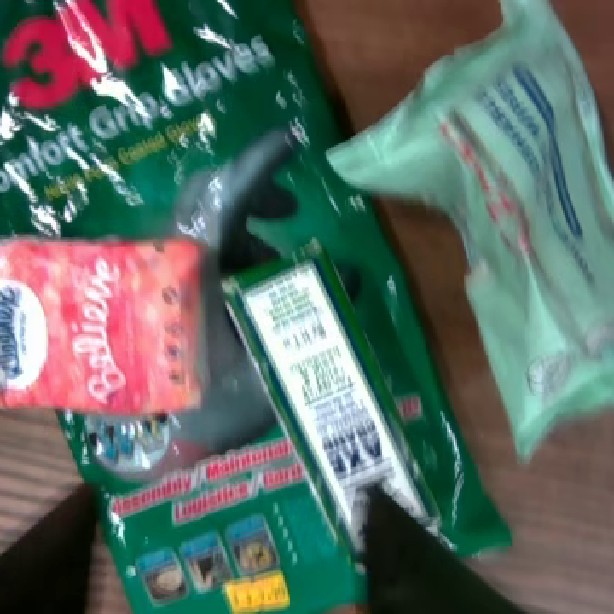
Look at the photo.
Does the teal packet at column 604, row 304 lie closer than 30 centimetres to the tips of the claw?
Yes
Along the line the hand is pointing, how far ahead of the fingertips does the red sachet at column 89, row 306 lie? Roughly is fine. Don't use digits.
Eight centimetres
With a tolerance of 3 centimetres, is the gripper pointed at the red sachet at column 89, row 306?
No
